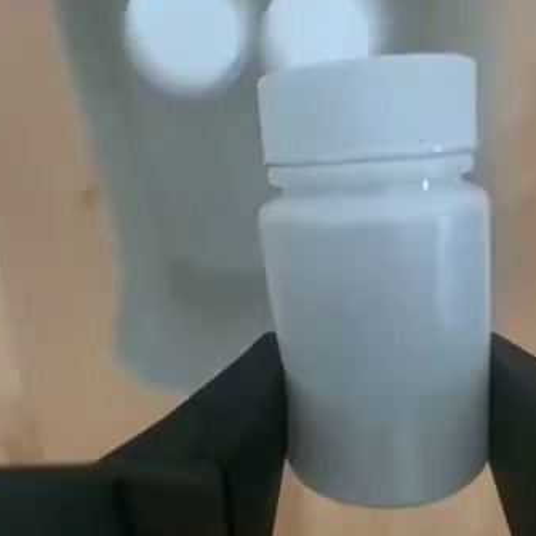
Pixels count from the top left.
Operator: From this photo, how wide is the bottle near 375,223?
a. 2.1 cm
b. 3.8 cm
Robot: b.
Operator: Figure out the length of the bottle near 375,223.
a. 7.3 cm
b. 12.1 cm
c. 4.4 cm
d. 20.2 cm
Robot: a.
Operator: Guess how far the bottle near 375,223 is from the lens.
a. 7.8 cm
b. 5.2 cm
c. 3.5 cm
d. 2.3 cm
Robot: a.
